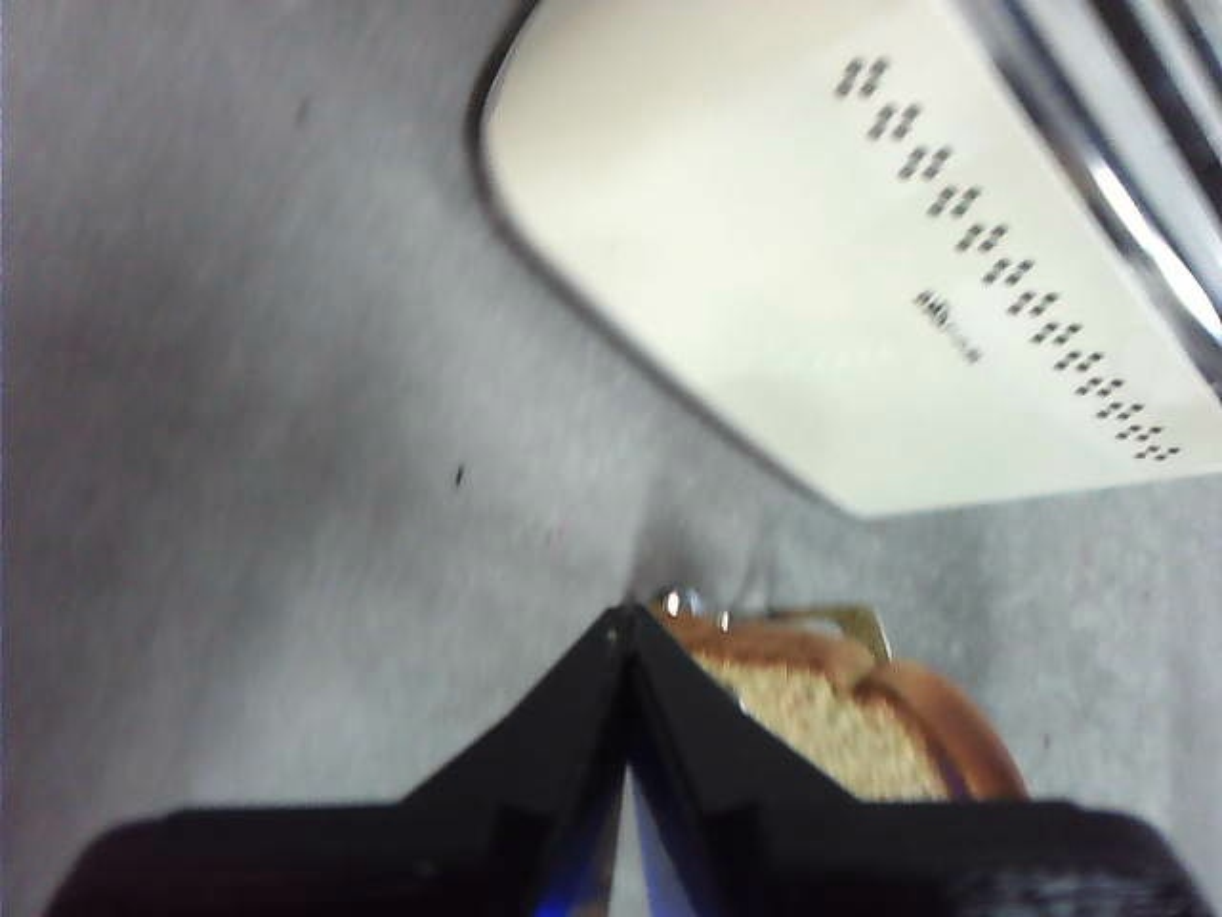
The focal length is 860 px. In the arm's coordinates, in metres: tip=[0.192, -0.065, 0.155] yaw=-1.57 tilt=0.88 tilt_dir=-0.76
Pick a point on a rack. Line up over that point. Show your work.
Rack: at (860, 623)
Spot straight below the gripper: (280, 670)
Error right in the image: about 0.184 m
Error up in the image: about 0.015 m
Image right, in the arm's axes = (cos(yaw), sin(yaw)) = (cos(-1.57), sin(-1.57)) = (0.001, -1.000)
Image up, in the arm's axes = (-sin(yaw), cos(yaw)) = (1.000, 0.001)
Move = error right * image right + error up * image up = 0.184 * (0.001, -1.000) + 0.015 * (1.000, 0.001) = (0.015, -0.184) m
Goal = tip + move = (0.192, -0.065) + (0.015, -0.184) = (0.207, -0.249) m
Length of the move = sqrt(0.015^2 + (-0.184)^2) = 0.185 m
Lined up before the move (within 0.02 m)? 0.185 >= 0.02, so no
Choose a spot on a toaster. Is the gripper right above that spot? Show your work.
Toaster: at (839, 251)
Spot straight below the gripper: (280, 670)
Error right in the image: about 0.106 m
Error up in the image: about 0.113 m
Image right, in the arm's axes = (cos(yaw), sin(yaw)) = (cos(-1.57), sin(-1.57)) = (0.001, -1.000)
Image up, in the arm's axes = (-sin(yaw), cos(yaw)) = (1.000, 0.001)
Move = error right * image right + error up * image up = 0.106 * (0.001, -1.000) + 0.113 * (1.000, 0.001) = (0.113, -0.106) m
Goal = tip + move = (0.192, -0.065) + (0.113, -0.106) = (0.305, -0.171) m
Length of the move = sqrt(0.113^2 + (-0.106)^2) = 0.155 m
Lined up (within 0.02 m)? 0.155 >= 0.02, so no
